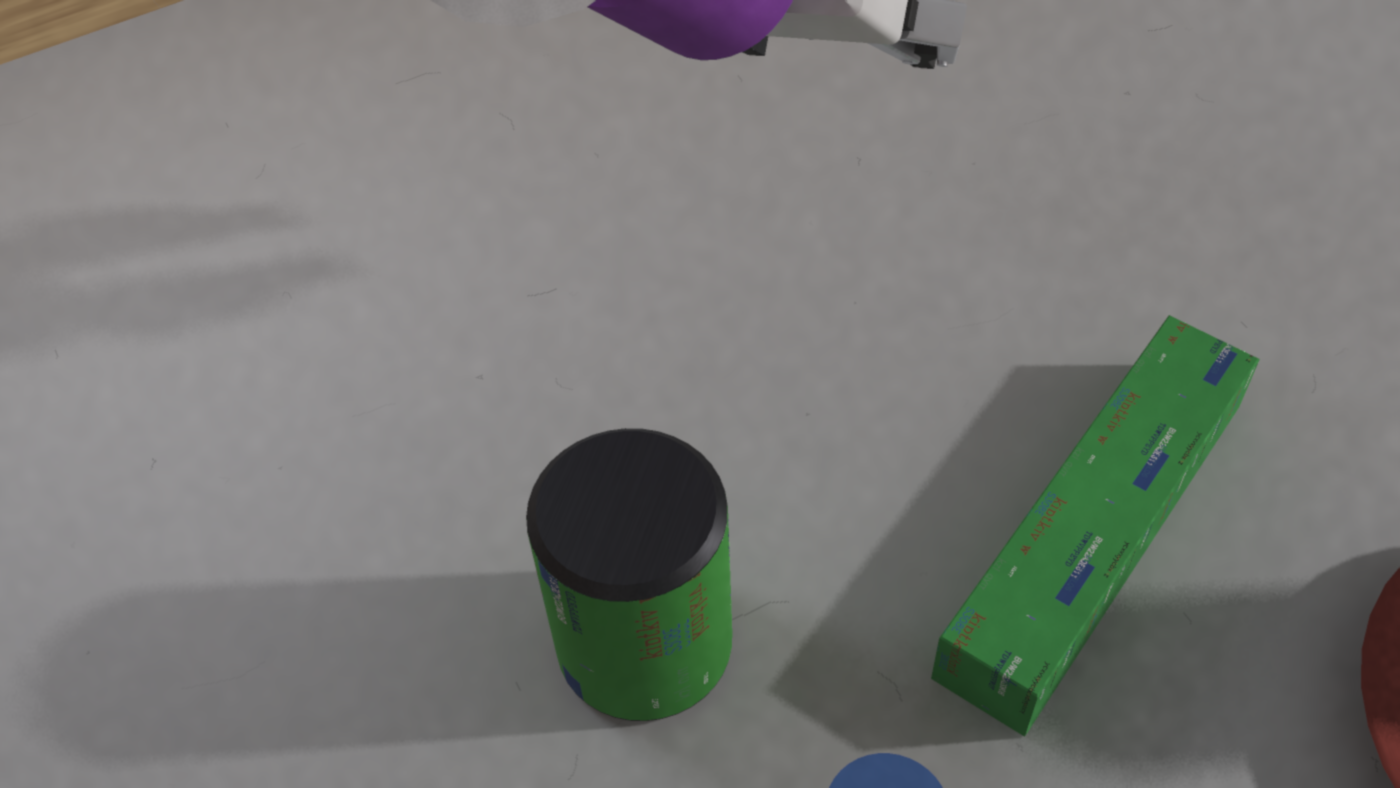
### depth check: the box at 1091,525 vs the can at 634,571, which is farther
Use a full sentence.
In terms of distance to the camera, between the box at 1091,525 and the can at 634,571 the larger belongs to the box.

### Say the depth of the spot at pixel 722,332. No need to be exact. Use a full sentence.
The scene depth at the spot at pixel 722,332 is 75 centimeters.

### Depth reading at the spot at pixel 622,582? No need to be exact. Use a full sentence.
The distance between the lens and the spot at pixel 622,582 is 54 centimeters.

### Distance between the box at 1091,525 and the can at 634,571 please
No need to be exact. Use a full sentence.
The box at 1091,525 and the can at 634,571 sit about 20 centimeters from each other.

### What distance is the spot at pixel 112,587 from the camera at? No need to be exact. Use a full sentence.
The spot at pixel 112,587 has a depth from the camera of 68 centimeters.

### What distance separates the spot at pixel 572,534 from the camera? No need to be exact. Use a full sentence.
Along the camera's viewing axis, the spot at pixel 572,534 is 56 centimeters out.

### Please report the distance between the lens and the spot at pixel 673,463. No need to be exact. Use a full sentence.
Relative to the camera, the spot at pixel 673,463 sits at a depth of 57 centimeters.

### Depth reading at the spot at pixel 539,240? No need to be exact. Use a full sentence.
The distance between the lens and the spot at pixel 539,240 is 79 centimeters.

